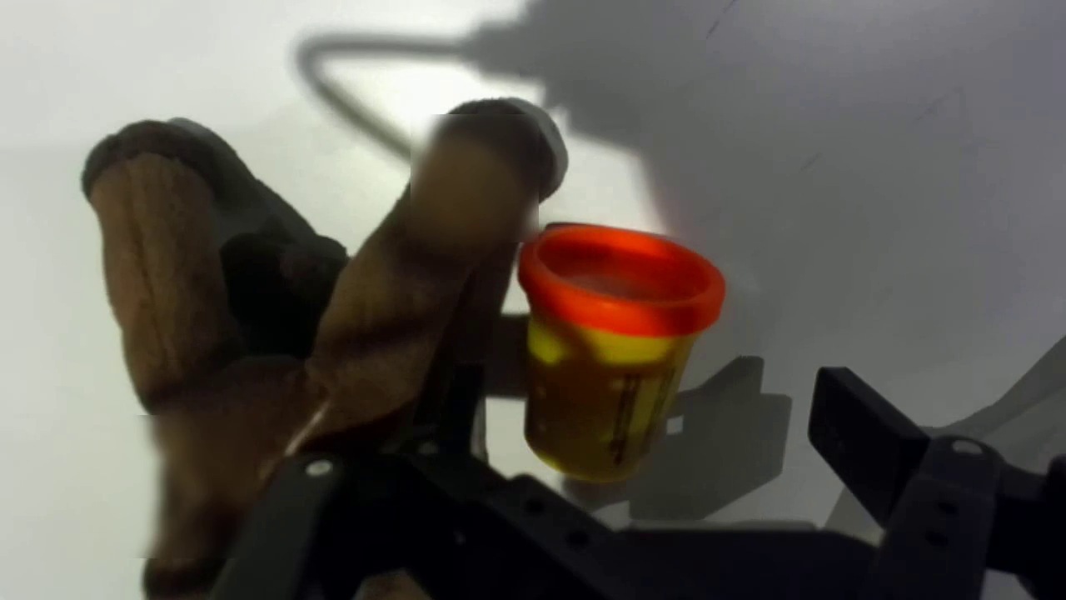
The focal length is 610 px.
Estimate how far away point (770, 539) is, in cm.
9.4
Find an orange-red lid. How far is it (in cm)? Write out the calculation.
Pixel: (622, 312)
Edge pixels: (518, 266), (723, 297)
Size in the image = √((723 − 518)² + (297 − 266)²) = 207 px
True size ≈ 5.0 cm
Distance = focal length × true size / size in the image = 610 × 5.0 / 207 = 14.7 cm
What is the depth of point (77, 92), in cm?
17.7
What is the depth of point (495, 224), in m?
0.140
